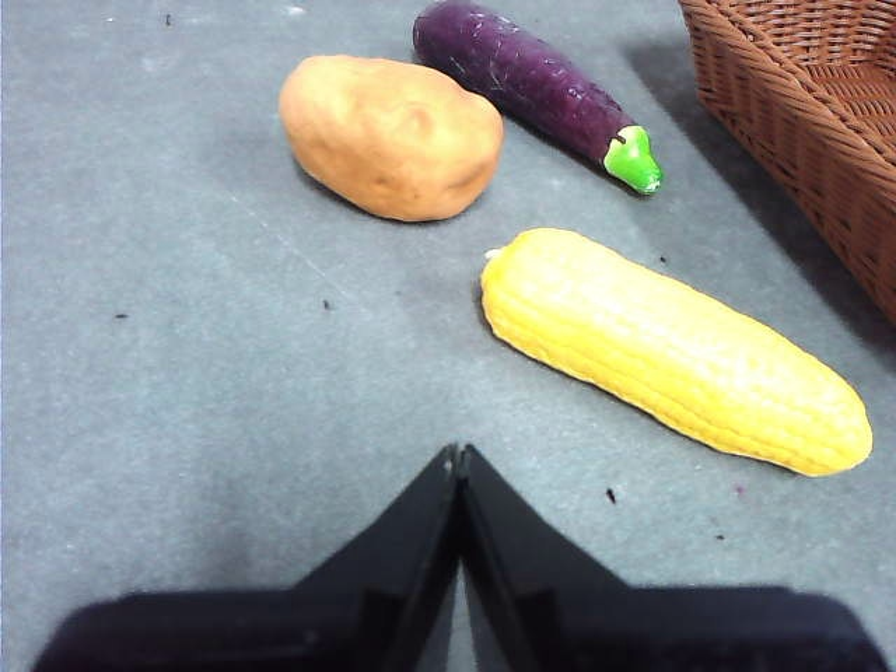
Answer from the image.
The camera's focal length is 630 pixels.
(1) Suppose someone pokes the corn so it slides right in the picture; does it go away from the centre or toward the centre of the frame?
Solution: away from the centre
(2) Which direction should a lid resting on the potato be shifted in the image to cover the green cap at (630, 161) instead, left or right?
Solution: right
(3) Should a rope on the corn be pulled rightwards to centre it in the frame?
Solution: no
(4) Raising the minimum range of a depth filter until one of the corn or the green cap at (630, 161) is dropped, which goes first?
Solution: the corn
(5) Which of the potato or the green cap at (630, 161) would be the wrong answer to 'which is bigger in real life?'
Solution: the green cap
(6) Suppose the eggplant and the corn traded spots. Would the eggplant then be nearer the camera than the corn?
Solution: yes
